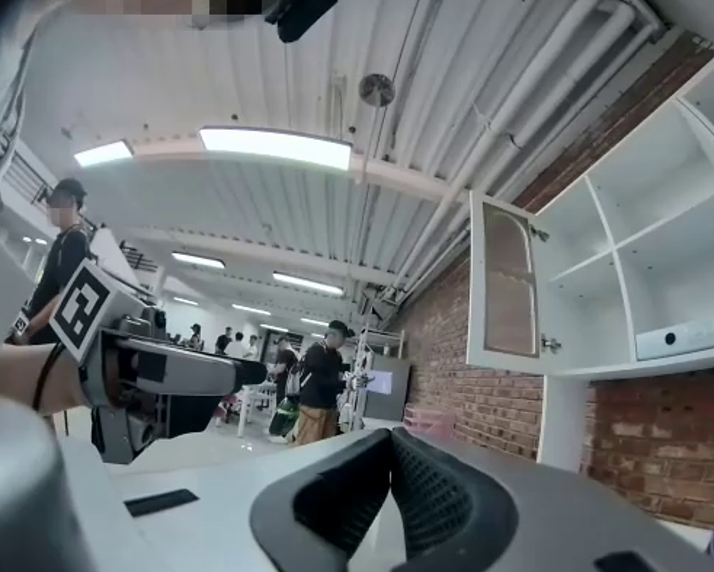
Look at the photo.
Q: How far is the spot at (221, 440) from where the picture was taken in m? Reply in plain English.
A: Along the camera's viewing axis, the spot at (221, 440) is 2.46 m out.
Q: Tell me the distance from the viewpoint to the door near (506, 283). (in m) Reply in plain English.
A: The estimated depth of the door near (506, 283) from the camera is 0.63 m.
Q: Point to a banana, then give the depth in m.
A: This image doesn't seem to have a banana in it.
